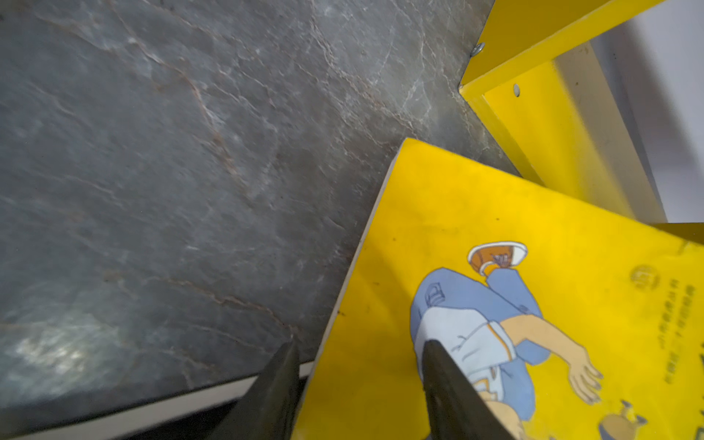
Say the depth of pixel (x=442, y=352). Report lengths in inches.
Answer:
Maybe 3.3 in.
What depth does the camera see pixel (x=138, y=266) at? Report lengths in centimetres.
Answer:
Roughly 8.8 cm from the viewpoint.
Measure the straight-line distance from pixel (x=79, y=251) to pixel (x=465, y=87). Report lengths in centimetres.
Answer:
21.6 cm or so.
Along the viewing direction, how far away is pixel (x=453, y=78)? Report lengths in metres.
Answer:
Close to 0.178 m.
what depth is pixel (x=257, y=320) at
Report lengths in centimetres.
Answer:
I'd estimate 10.7 cm.
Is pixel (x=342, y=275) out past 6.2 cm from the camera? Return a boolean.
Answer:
True
